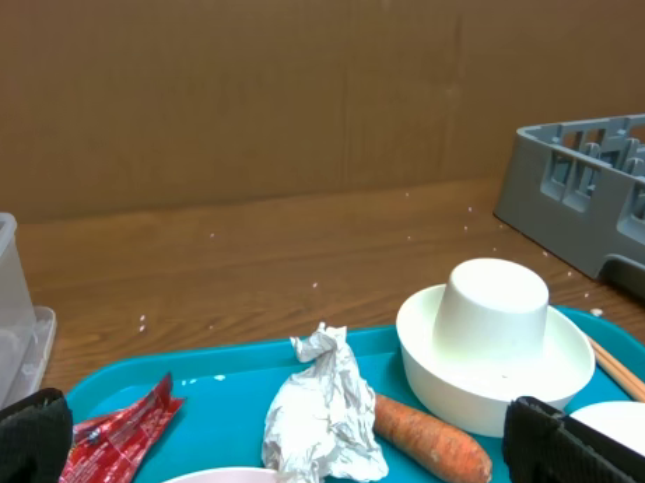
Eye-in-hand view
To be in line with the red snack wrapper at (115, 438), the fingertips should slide 0.10 m left.
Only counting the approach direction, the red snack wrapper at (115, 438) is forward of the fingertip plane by 0.12 m.
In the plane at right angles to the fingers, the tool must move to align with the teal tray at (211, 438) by 0.05 m left and 0.16 m down.
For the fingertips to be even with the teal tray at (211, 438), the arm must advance 0.14 m.
